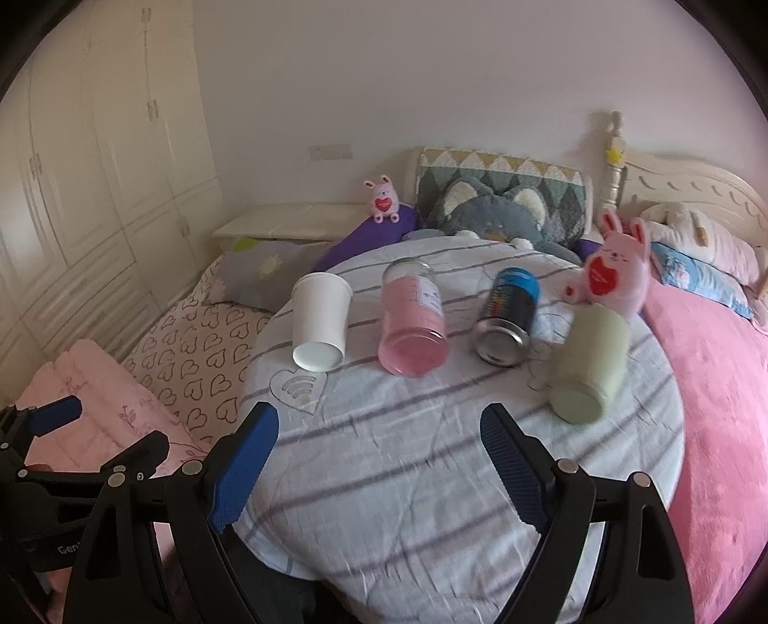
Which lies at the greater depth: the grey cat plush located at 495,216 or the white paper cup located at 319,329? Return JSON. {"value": "grey cat plush"}
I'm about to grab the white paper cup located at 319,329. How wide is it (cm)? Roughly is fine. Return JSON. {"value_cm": 6}
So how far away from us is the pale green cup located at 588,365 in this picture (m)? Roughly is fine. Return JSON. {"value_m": 0.21}
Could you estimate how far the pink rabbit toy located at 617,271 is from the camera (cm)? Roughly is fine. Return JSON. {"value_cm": 29}
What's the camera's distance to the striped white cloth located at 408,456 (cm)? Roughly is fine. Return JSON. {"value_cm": 23}
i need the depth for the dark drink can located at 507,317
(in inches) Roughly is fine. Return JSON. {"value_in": 11}
